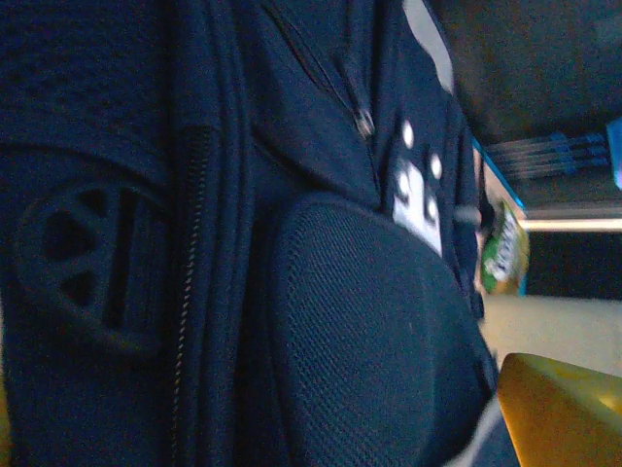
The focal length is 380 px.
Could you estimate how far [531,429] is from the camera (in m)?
0.081

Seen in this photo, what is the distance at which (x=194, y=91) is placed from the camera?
10.9 centimetres

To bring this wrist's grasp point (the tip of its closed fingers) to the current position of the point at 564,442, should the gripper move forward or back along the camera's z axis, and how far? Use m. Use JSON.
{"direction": "back", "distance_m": 0.023}

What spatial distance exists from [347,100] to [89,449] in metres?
0.173

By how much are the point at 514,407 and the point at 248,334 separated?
0.240ft

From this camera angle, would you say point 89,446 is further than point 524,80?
No

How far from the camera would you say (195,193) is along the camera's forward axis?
0.104 m

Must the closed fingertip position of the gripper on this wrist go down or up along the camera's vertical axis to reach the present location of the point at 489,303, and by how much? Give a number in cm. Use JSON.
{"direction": "down", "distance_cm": 6.5}

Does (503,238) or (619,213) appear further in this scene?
(619,213)

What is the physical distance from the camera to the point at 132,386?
3.54 inches

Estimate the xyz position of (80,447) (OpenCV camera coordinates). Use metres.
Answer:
(-0.046, 0.042, 0.074)

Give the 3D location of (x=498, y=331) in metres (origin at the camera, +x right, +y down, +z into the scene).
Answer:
(0.255, 0.134, 0.513)

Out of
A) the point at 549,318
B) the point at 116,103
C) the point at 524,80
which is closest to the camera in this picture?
the point at 116,103

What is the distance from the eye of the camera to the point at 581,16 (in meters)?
0.325

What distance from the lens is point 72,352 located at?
0.261 feet

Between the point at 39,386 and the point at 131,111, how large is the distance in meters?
0.069

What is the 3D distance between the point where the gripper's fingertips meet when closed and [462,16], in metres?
0.369

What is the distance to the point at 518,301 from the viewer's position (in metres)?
0.513

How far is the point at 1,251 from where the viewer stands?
0.075 m

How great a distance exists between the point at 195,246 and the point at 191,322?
0.020m

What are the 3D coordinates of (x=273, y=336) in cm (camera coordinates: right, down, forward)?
(-1.1, 3.1, 11.5)

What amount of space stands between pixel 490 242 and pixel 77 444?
1.802ft

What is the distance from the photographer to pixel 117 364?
8.6cm

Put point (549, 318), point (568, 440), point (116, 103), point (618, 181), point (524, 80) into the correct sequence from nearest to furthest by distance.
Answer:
1. point (568, 440)
2. point (116, 103)
3. point (524, 80)
4. point (549, 318)
5. point (618, 181)

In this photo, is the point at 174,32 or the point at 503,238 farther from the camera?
the point at 503,238

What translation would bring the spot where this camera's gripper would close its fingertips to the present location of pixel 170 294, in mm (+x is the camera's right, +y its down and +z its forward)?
(-38, -18, 7)

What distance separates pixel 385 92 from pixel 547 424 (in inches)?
7.62
